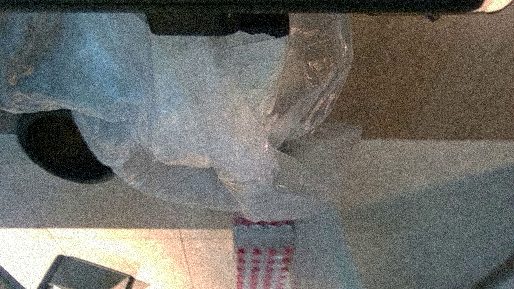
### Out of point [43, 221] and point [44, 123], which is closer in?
point [44, 123]

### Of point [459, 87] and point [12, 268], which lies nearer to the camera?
point [459, 87]

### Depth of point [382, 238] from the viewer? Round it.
approx. 1.3 m

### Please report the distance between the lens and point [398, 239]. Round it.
approx. 1.3 m

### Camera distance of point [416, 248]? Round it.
approx. 1.4 m

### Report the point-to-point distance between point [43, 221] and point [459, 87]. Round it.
approx. 1.7 m

